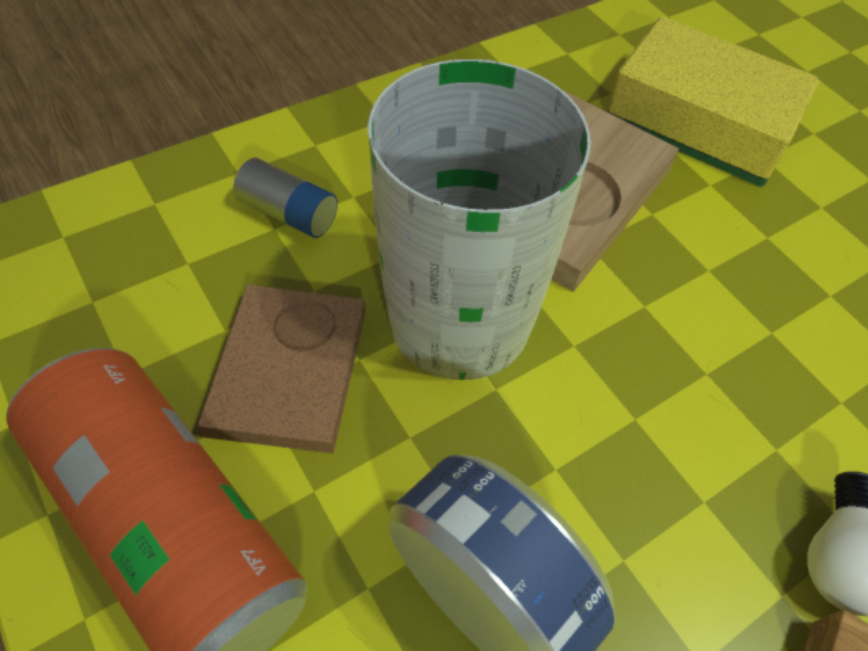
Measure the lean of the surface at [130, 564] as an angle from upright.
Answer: 55 degrees
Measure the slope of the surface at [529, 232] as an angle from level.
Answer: 90 degrees
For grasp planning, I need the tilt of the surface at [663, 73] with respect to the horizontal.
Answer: 0 degrees
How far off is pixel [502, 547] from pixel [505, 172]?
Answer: 7.0 in
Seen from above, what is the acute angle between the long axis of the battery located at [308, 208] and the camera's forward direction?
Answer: 62 degrees
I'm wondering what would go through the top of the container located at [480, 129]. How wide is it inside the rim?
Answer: 3.2 in
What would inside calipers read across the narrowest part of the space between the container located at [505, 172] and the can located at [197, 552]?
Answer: 3.9 in
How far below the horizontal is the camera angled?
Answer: 57 degrees
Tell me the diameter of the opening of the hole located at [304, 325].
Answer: 1.2 in
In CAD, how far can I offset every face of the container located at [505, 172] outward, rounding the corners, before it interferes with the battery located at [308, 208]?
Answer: 2.1 in
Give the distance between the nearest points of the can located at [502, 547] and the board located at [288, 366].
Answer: 2.1 in
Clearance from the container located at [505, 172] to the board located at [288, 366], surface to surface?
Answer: 0.5 in
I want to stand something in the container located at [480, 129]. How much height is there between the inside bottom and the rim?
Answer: 4.8 in
